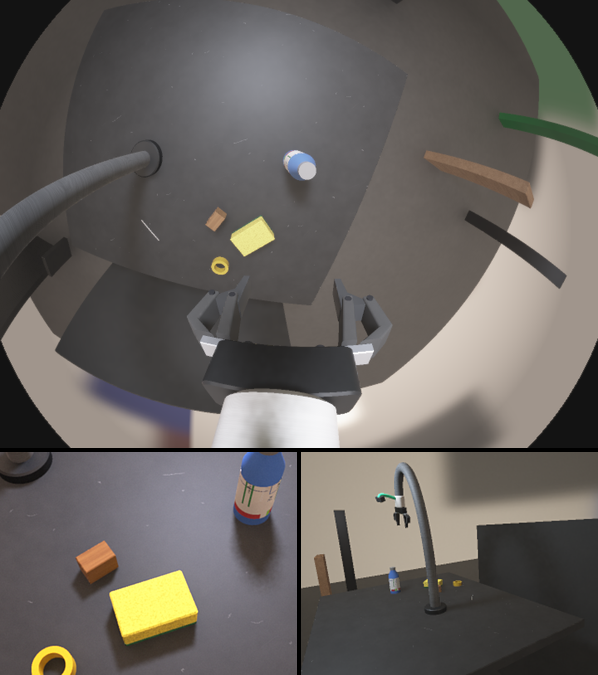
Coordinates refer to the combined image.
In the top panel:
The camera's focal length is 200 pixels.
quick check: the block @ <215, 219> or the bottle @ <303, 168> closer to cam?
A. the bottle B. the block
A
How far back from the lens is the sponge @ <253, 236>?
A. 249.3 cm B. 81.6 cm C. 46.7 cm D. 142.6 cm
C
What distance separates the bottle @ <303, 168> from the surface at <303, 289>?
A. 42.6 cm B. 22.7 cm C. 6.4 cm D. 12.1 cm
A
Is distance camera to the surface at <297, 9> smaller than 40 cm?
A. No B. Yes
A
